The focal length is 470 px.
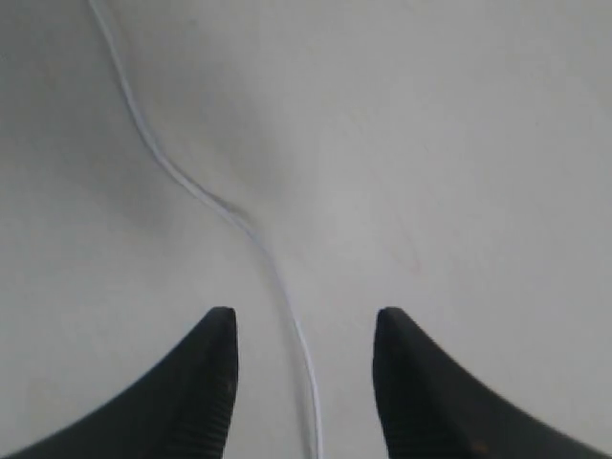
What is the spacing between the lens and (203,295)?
6.49 inches

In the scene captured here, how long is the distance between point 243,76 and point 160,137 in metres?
0.041

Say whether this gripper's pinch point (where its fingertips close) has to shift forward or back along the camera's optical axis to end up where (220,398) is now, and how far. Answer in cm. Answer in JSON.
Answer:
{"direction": "back", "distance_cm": 2.1}

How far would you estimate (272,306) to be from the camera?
0.551ft

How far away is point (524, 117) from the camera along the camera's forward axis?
0.204m

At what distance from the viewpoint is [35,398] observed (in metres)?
0.150

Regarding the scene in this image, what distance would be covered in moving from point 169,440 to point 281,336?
0.103 m

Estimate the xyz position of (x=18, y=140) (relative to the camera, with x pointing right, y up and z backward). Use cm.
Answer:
(-10.0, 2.5, -16.6)

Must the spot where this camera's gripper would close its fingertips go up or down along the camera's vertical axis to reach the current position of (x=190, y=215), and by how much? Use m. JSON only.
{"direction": "up", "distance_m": 0.032}

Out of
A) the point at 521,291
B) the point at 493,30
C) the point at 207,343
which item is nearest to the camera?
the point at 207,343

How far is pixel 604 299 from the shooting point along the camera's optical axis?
0.625 ft

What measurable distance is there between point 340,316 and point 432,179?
0.066 meters

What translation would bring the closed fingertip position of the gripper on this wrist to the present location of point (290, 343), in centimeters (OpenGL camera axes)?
(-0.7, -1.3, -4.6)

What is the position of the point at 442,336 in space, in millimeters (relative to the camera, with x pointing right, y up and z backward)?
(51, -47, -176)

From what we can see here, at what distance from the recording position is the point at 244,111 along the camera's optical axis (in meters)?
0.183

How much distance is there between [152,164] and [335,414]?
109mm

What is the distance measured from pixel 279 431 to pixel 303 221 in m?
0.073

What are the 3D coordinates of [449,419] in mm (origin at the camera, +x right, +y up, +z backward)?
(22, -31, -71)

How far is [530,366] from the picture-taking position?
17.9cm

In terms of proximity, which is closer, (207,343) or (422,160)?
(207,343)

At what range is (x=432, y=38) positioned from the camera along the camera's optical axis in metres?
0.205

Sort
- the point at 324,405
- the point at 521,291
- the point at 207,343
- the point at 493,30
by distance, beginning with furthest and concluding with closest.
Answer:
the point at 493,30 > the point at 521,291 > the point at 324,405 > the point at 207,343

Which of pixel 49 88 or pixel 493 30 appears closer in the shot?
pixel 49 88

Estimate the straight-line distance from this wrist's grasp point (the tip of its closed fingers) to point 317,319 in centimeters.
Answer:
5.0

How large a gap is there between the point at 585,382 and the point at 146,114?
0.194 meters

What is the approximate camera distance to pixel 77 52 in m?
0.177

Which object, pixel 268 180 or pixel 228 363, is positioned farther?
pixel 268 180
